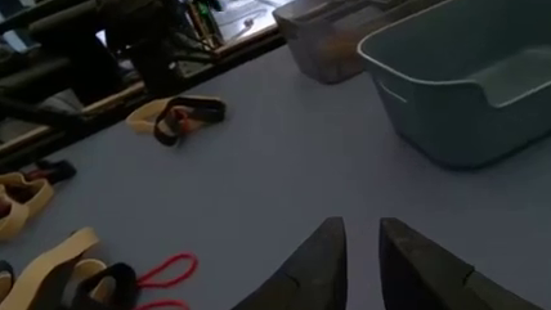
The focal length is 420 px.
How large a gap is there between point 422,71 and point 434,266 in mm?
333

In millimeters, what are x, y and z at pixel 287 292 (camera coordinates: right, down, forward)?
(2, 22, 65)

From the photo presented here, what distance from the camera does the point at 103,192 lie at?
48.2 cm

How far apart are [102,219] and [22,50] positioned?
85.0 cm

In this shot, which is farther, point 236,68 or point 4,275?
point 236,68

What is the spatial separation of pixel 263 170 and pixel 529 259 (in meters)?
0.240

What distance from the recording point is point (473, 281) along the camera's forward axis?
0.216 ft

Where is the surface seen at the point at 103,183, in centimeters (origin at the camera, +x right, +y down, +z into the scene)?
(-19.4, 3.3, 50.3)

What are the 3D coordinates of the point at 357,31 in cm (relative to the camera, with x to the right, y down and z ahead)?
(9.7, -14.5, 48.8)

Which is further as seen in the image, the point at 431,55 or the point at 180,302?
the point at 431,55

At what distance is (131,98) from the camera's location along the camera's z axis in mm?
705

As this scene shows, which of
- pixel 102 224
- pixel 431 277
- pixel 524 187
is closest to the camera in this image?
pixel 431 277

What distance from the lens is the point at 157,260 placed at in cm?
33.9

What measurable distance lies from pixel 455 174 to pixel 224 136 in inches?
10.79

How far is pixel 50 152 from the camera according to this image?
66.5cm

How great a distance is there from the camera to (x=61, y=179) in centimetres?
55.5

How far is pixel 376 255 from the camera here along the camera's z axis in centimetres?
25.5

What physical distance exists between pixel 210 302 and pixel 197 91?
438 mm

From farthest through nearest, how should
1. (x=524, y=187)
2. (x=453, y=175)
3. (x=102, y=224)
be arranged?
(x=102, y=224) → (x=453, y=175) → (x=524, y=187)

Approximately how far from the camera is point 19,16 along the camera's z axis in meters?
1.036

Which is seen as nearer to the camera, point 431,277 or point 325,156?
point 431,277

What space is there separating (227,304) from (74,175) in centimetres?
36.5

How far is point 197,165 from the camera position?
1.483 feet
